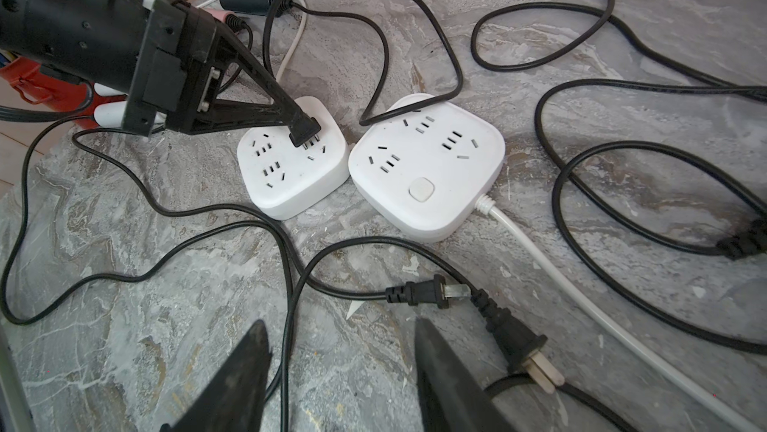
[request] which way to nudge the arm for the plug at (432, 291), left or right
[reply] right
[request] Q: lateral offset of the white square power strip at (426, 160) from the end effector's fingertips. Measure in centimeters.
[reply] 6.1 cm right
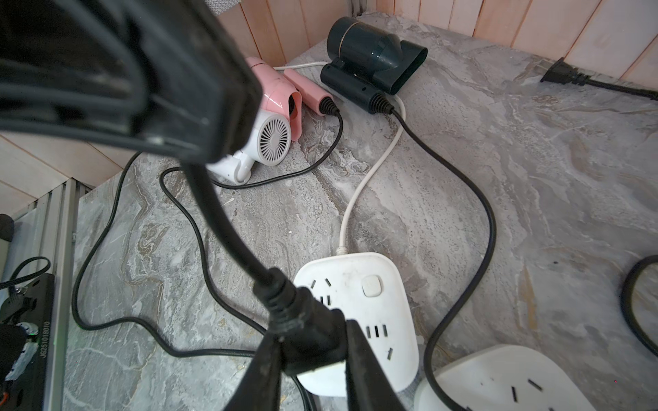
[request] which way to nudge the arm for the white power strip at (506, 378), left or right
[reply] right
